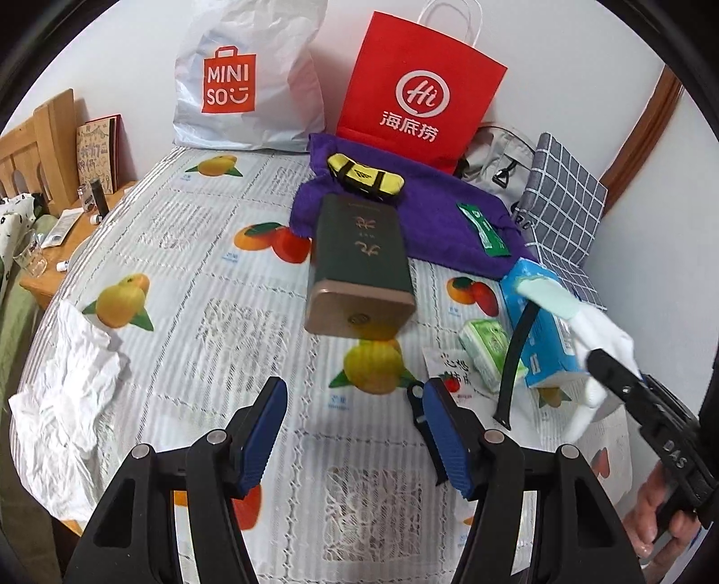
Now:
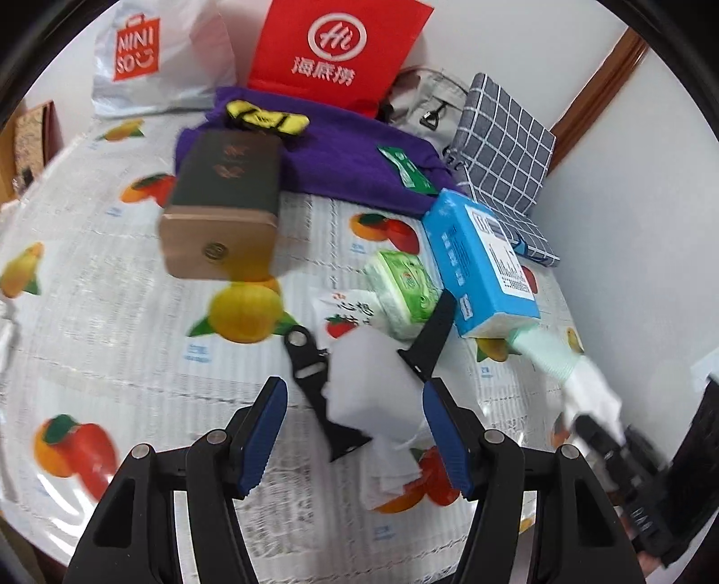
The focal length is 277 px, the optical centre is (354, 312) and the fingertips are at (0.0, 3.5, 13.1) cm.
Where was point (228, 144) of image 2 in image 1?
[357, 215]
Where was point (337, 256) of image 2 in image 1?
[440, 319]
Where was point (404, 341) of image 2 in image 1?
[494, 394]
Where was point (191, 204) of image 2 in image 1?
[344, 280]
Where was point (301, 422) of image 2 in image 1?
[418, 456]
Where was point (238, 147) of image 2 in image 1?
[367, 220]
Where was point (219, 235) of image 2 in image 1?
[367, 308]
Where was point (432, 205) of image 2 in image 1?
[510, 270]
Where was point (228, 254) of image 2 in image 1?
[369, 322]
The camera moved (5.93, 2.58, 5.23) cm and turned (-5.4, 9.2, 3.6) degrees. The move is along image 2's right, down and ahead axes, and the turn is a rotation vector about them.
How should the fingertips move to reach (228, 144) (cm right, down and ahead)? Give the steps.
Match in image 1: (357, 215)
Lens distortion: too large to triangulate
Depth: about 17.4 cm
Right of the camera: about -10.1 cm
Down from the camera: about -13.4 cm
Offset = (right, down, depth) - fingertips = (-10.1, -13.4, 17.4) - (0.0, 3.5, 13.1) = (-10.1, -16.9, 4.3) cm
Is that point where the fingertips would close? no
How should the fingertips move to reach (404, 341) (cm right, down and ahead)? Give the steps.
Match in image 1: (494, 394)
Lens distortion: too large to triangulate
Depth: about 21.7 cm
Right of the camera = (x - centre x) * depth / focal length = (404 - 354) * 21.7 / 277 = 3.9 cm
Down from the camera = (y - centre y) * depth / focal length = (341 - 312) * 21.7 / 277 = 2.3 cm
Offset = (right, down, depth) - fingertips = (3.9, 2.3, 21.7) - (0.0, 3.5, 13.1) = (3.9, -1.2, 8.6) cm
Is that point where the fingertips would close? no
